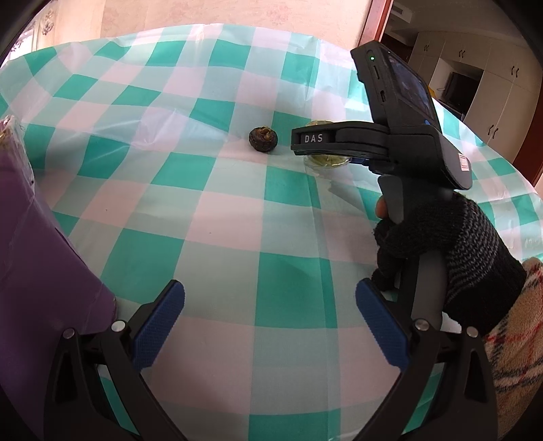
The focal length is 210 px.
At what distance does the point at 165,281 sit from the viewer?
12.3 centimetres

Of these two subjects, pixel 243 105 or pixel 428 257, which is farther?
pixel 243 105

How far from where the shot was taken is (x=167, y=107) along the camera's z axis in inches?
8.30

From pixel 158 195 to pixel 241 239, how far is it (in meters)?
0.090

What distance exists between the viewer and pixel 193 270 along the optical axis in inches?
5.26

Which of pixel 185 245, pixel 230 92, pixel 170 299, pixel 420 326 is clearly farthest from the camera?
pixel 230 92

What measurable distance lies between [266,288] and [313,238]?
0.204ft

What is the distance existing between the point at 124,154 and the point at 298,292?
0.238 m

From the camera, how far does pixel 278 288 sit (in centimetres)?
13.8

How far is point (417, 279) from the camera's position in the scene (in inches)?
4.31

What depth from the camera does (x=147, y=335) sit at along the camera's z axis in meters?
0.065

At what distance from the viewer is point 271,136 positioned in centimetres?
24.4

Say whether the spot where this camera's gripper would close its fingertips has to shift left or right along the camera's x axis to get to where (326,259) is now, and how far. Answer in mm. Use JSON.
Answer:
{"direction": "right", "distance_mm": 45}

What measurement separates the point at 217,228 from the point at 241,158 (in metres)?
0.107

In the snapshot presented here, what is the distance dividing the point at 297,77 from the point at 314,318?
318 mm

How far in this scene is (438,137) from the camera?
71mm

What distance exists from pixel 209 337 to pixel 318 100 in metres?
0.328

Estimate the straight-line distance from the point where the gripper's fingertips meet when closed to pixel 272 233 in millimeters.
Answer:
47

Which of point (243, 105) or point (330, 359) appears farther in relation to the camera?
point (243, 105)

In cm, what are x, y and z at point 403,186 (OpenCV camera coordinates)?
(8.6, -2.4, 11.5)

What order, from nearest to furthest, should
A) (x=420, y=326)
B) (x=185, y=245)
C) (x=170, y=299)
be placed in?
1. (x=420, y=326)
2. (x=170, y=299)
3. (x=185, y=245)

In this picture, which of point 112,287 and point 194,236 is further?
point 194,236

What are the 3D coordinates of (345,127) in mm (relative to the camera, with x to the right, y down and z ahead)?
(47, -60, 115)

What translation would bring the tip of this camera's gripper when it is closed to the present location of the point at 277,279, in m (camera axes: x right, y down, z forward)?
(0.005, 0.004, 0.012)

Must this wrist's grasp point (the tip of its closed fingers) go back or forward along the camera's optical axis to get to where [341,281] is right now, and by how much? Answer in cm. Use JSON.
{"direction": "forward", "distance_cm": 2.1}

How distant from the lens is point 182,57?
0.752 feet

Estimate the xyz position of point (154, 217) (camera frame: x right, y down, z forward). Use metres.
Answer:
(-0.096, -0.005, 0.155)
